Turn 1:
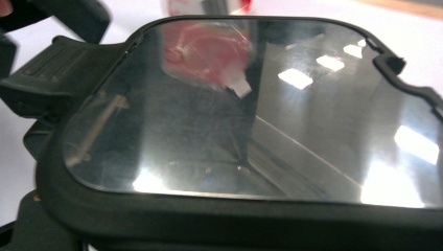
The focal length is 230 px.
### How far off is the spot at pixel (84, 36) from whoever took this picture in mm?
124

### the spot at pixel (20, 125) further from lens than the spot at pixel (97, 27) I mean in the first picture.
Yes

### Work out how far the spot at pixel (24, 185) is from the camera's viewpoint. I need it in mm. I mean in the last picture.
162

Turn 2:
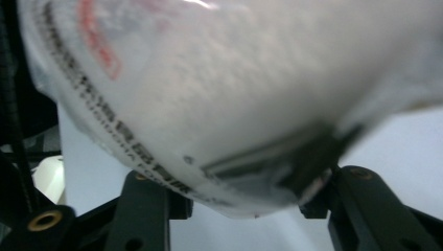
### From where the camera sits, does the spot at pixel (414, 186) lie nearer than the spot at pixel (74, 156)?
Yes

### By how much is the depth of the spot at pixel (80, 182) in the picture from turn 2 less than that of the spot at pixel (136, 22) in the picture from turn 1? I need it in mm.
118

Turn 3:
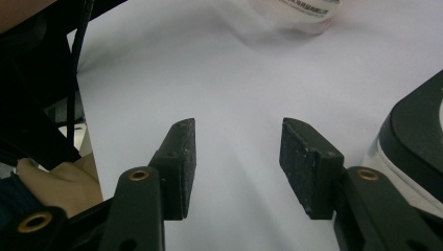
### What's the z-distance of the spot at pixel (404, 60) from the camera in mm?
197

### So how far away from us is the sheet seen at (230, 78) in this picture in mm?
239

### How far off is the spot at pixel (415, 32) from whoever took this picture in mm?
209

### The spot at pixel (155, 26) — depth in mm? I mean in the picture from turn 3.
330

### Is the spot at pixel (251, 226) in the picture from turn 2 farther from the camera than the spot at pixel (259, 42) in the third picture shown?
No

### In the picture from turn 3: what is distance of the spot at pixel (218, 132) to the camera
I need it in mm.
209

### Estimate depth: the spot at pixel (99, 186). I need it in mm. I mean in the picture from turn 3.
235

